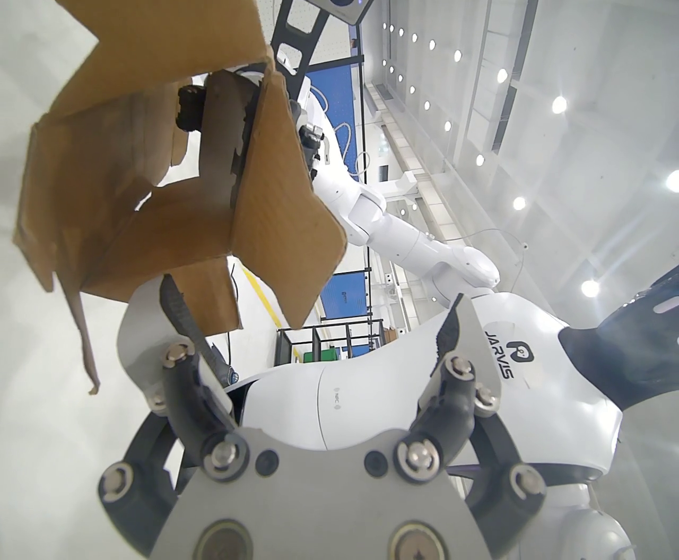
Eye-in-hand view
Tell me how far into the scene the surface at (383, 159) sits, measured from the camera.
about 5831 mm

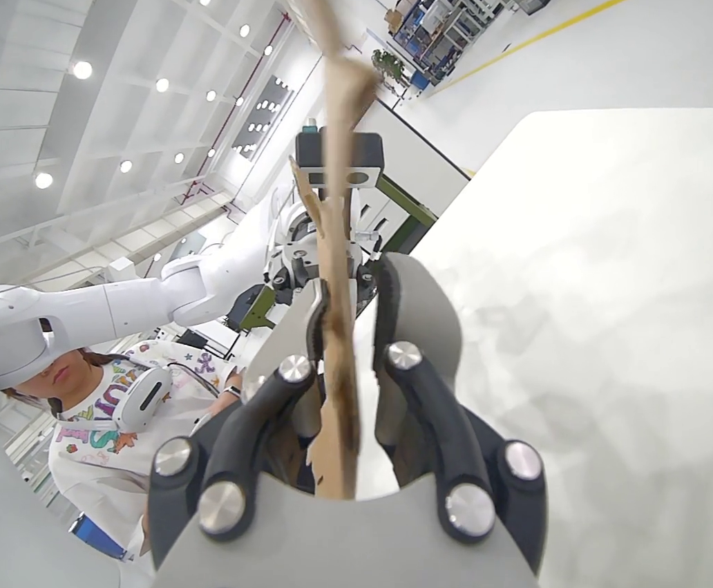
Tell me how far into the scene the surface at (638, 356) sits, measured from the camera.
about 196 mm

